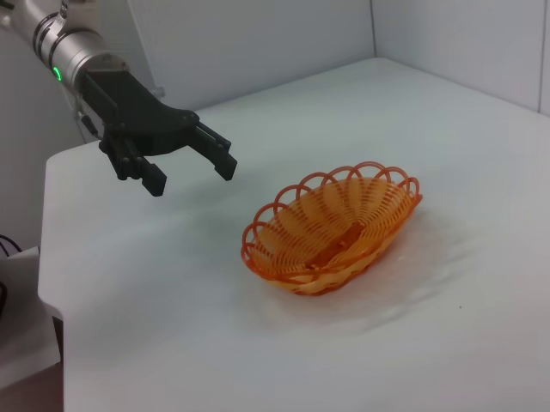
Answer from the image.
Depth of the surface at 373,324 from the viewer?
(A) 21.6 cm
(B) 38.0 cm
B
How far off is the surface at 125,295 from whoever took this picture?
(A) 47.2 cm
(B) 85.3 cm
A
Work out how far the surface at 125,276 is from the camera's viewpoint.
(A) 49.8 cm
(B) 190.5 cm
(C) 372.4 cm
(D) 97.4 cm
A
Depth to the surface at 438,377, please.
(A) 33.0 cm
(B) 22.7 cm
A
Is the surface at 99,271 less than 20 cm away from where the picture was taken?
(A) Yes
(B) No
B
